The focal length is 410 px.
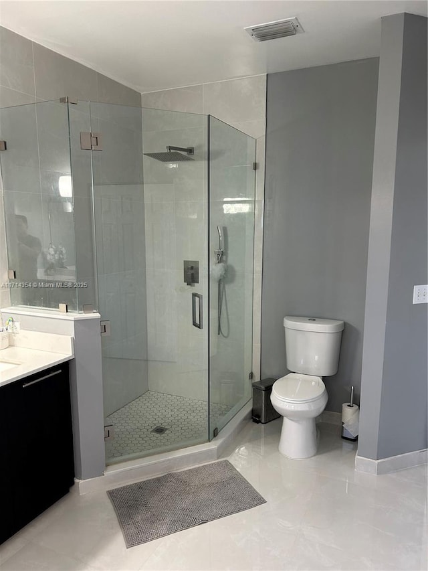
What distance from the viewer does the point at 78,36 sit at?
2496 millimetres

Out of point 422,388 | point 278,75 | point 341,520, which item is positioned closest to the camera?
point 341,520

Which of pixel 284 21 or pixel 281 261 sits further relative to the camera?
pixel 281 261

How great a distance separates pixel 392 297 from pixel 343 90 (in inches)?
61.6

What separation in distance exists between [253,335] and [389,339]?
4.06ft

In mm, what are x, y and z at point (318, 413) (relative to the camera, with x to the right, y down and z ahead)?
(705, 861, 2758)

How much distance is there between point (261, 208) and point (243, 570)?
7.88 ft

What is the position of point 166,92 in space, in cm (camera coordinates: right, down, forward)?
(-41, -166, 351)

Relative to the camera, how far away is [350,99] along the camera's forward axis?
2.92 m

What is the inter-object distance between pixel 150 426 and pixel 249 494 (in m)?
0.79

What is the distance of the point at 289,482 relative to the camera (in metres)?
2.51

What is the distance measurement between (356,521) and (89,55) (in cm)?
329

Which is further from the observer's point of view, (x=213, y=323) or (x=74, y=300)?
(x=213, y=323)

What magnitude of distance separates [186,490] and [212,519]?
29cm

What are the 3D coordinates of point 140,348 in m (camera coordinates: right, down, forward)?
(-0.49, 0.42, 2.74)

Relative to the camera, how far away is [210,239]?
270cm

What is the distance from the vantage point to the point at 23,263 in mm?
2471

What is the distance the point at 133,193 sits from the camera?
2576mm

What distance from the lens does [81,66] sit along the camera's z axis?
2.92 meters

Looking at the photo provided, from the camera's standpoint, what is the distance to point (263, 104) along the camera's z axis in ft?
10.4

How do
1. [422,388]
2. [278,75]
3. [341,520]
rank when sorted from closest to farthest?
1. [341,520]
2. [422,388]
3. [278,75]

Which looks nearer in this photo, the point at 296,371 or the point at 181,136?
the point at 181,136

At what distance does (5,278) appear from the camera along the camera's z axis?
2.44 meters
